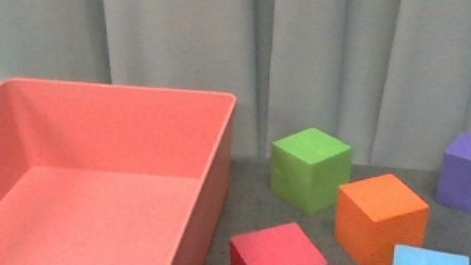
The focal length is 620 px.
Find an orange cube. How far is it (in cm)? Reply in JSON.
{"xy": [380, 214], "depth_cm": 53.2}
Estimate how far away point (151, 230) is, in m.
0.60
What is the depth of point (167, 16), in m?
0.66
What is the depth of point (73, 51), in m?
0.69
